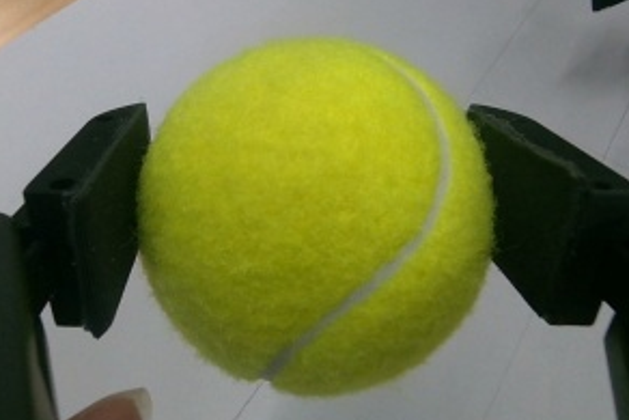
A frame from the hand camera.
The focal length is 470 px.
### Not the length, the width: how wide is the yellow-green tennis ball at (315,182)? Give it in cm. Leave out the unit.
6.7

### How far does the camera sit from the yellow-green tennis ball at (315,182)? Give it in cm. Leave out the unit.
7.7

